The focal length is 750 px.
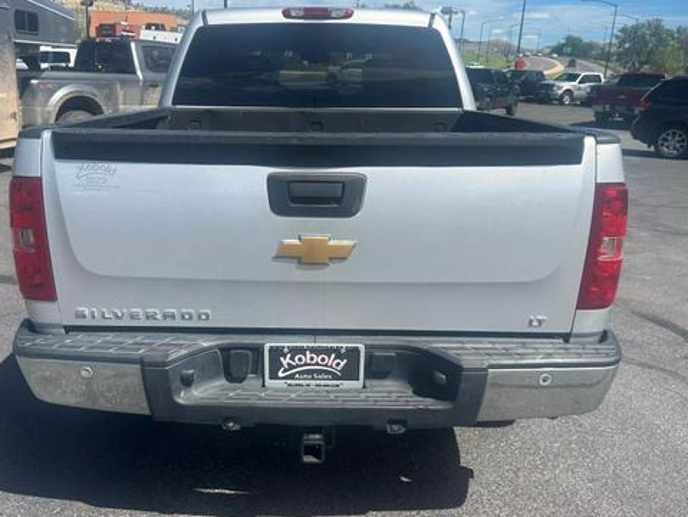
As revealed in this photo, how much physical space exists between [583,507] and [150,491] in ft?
6.35

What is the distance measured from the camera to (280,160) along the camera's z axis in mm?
2736

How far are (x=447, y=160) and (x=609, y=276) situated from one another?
774 mm

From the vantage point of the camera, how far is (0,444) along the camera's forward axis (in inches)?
147

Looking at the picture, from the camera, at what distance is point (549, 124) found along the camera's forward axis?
3535 millimetres

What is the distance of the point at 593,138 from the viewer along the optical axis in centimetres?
284

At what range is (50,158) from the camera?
2722 mm

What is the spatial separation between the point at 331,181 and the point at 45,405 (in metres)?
2.44

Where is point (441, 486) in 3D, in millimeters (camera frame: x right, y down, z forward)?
(451, 1055, 3535)

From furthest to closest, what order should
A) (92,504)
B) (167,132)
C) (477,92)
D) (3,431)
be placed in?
(477,92) > (3,431) > (92,504) > (167,132)

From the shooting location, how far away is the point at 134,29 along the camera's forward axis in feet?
118

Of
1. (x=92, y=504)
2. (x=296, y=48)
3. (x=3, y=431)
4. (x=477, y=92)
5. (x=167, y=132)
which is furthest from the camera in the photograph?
(x=477, y=92)

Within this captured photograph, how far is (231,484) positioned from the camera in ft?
11.3

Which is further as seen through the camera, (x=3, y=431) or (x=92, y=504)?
(x=3, y=431)

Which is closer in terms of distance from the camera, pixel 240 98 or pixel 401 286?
pixel 401 286

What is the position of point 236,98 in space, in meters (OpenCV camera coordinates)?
(-0.70, -1.04, 4.88)

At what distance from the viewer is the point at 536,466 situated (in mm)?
3748

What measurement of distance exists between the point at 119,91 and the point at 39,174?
438 inches

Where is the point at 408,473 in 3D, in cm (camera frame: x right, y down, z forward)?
(31, 103, 364)

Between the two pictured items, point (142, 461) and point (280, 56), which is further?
point (280, 56)

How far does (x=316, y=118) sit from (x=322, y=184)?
7.28 ft

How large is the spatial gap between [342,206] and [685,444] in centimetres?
248

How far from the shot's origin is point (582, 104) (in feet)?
130
